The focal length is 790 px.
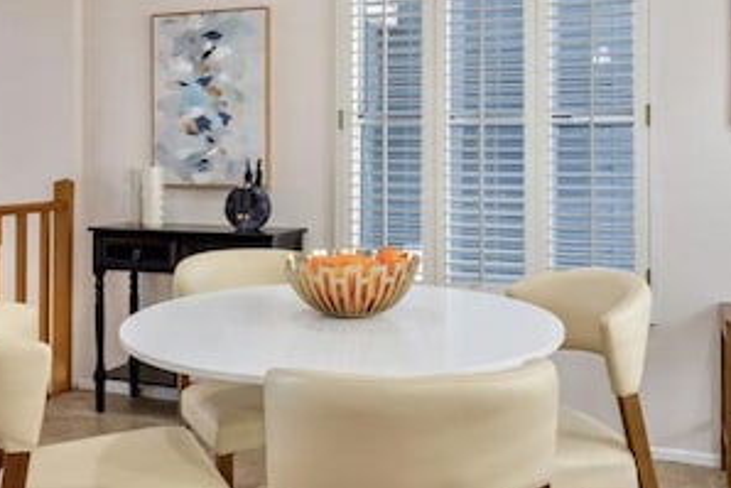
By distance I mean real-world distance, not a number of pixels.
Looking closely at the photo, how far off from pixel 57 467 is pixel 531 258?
1.98m

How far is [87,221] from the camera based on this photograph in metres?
4.02

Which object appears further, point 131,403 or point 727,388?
point 131,403

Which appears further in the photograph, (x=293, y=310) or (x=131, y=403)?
(x=131, y=403)

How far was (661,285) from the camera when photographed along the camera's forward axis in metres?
3.11

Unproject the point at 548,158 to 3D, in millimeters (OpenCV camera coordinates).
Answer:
(732, -353, 3178)

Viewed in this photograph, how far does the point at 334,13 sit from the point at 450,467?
2586 mm

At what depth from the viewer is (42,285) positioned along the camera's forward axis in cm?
387

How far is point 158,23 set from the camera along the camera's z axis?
3756 millimetres

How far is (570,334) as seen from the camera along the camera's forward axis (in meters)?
2.45

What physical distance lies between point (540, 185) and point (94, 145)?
88.2 inches

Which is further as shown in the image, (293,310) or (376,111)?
(376,111)

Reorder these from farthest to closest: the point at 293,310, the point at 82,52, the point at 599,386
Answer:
the point at 82,52 > the point at 599,386 > the point at 293,310

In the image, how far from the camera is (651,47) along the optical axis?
3000 millimetres

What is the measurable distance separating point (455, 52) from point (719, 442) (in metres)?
1.83

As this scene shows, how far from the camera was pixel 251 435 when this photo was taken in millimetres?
2210

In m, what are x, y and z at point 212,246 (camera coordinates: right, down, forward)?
(-0.66, 0.00, 3.43)

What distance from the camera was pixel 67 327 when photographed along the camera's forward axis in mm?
4010

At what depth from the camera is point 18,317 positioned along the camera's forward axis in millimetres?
2030

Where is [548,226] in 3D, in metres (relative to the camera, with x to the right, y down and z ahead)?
(0.73, -0.08, 3.20)

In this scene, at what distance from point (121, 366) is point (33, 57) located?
5.37ft

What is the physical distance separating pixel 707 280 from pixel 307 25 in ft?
6.48

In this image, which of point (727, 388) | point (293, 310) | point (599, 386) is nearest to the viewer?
point (293, 310)
